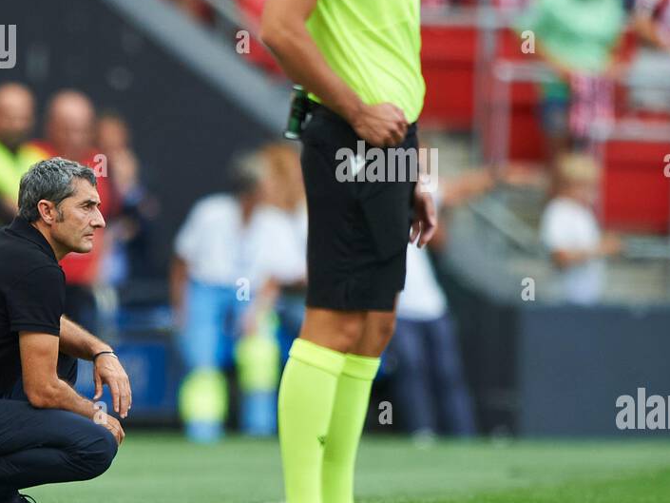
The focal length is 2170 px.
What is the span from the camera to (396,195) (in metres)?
6.64

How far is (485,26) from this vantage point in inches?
622

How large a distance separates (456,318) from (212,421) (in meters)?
1.97

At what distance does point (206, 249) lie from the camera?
49.0ft

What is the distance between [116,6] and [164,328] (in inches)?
98.1

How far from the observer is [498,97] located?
15.7 meters

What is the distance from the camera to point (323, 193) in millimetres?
6626

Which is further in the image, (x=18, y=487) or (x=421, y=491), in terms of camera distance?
(x=421, y=491)

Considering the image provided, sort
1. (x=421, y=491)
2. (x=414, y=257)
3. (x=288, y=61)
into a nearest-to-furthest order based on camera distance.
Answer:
(x=288, y=61) → (x=421, y=491) → (x=414, y=257)

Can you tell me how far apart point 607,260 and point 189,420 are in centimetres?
332

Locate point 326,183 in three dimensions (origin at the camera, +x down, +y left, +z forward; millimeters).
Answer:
(-209, 26, 6621)

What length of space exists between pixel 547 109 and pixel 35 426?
28.6ft

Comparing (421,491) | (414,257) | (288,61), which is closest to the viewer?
(288,61)

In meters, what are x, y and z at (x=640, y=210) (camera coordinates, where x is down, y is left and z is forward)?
(-0.30, -2.24, 15.90)

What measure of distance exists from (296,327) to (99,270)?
1536mm

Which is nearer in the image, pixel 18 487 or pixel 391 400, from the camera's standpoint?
pixel 18 487

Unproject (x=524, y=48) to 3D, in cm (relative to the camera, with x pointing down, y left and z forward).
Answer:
(-148, -138, 1577)

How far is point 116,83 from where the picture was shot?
15898 millimetres

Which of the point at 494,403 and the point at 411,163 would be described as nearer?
the point at 411,163

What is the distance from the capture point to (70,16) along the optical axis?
52.2 feet

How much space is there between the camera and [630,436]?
1478 centimetres

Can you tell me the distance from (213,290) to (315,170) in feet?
27.3

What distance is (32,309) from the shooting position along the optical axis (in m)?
7.23
